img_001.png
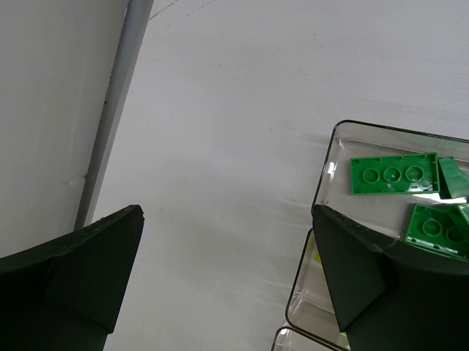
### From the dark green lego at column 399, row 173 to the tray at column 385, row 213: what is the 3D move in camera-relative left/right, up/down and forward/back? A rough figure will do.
Left 0.01 metres / down 0.03 metres / forward 0.01 metres

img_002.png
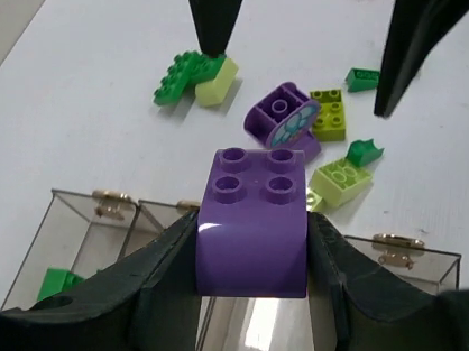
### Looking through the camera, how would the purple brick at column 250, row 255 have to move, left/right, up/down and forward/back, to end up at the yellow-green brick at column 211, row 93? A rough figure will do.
Left 0.05 metres / up 0.10 metres / forward 0.32 metres

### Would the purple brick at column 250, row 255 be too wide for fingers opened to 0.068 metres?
No

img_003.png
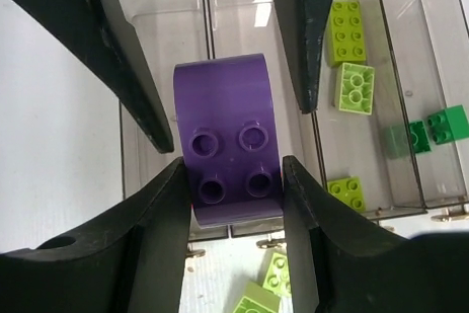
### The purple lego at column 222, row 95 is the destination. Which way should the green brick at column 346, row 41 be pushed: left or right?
Left

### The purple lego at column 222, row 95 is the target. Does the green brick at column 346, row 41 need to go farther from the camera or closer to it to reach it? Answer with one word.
Closer

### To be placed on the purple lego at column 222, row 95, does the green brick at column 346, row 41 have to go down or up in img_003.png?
Down

